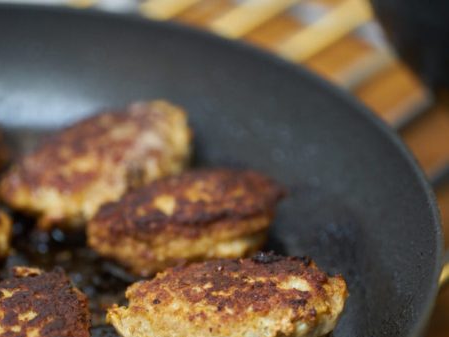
Q1. Tell me the distance from the viewpoint to the meatball patty @ (233, 309). Tell me briefly.
A1. The depth at the meatball patty @ (233, 309) is 42.6 centimeters.

Q2. depth of pixel (392, 252)
Tell me briefly.
A2. Pixel (392, 252) appears at a camera distance of 46.6 centimeters.

Q3. distance from camera to pixel (277, 239)? Tell me briefly.
A3. The distance from the camera to pixel (277, 239) is 50.5 centimeters.

Q4. Compute the depth of pixel (95, 246) in camera coordinates. Tell me briefly.
A4. Pixel (95, 246) appears at a camera distance of 48.6 centimeters.

Q5. How far is pixel (241, 305) from me, looking through this camera? Tell me briefly.
A5. The distance between the lens and pixel (241, 305) is 42.6 centimeters.

Q6. What's the straight distance from pixel (392, 252) over to the meatball patty @ (233, 309)? Use a full sentence.
A6. A straight line from pixel (392, 252) to the meatball patty @ (233, 309) would be 7.6 centimeters long.

Q7. If I drew a straight line from pixel (95, 246) to pixel (241, 305), how long would it be? Use a full sentence.
A7. A string stretched from pixel (95, 246) to pixel (241, 305) would measure 8.3 centimeters.

